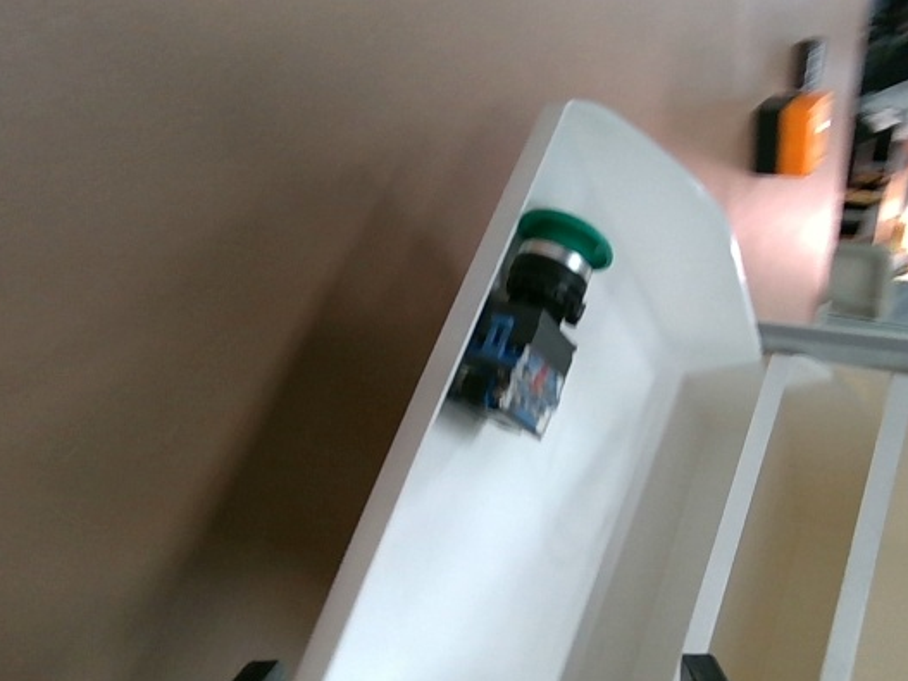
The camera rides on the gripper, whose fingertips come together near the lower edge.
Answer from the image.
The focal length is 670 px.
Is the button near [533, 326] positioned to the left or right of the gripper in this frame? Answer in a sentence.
In the photo, the button near [533, 326] is found to the right of the gripper.
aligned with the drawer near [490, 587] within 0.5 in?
No
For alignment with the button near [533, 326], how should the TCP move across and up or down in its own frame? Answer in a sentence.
In the gripper's frame, pointing the fingers straight at the button near [533, 326] calls for a shift of 0.5 in to the right and 3.5 in up.
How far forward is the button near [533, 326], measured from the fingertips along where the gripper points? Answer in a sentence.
For the fingertips to be even with the button near [533, 326], the arm must advance 3.2 in.
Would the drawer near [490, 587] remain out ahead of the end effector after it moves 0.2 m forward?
No
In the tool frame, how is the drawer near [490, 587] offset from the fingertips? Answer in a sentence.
In the end effector's frame, the offset from the fingertips to the drawer near [490, 587] is 0.3 in to the left, 0.9 in down and 5.1 in forward.
